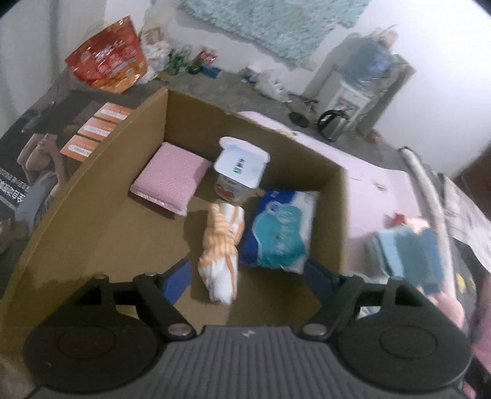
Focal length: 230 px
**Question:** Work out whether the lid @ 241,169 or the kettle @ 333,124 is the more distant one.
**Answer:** the kettle

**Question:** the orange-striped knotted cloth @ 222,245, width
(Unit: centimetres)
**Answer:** roughly 4.4 centimetres

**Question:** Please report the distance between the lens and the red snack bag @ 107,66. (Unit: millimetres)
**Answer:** roughly 847 millimetres

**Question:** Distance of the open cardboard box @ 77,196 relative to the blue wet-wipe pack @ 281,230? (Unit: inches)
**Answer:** roughly 9.4 inches

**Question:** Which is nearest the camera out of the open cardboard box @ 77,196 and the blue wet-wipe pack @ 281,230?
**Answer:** the open cardboard box

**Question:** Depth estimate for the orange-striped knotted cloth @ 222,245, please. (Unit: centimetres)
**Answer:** roughly 27.0 centimetres

